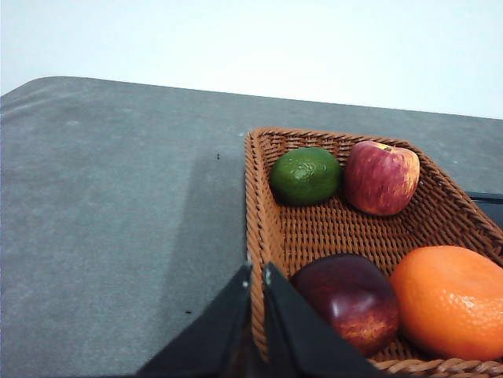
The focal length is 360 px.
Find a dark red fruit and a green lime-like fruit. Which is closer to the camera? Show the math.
Dark red fruit: at (350, 299), depth ≈ 19.4 cm
Green lime-like fruit: at (306, 176), depth ≈ 33.6 cm
Comparison: 19.4 < 33.6
Closer to the camera: dark red fruit
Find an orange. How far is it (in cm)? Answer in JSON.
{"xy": [452, 299], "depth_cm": 20.3}
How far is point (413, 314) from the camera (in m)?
0.213
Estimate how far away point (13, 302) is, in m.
0.246
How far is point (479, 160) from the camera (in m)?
0.560
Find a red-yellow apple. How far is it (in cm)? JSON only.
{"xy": [381, 177], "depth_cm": 33.0}
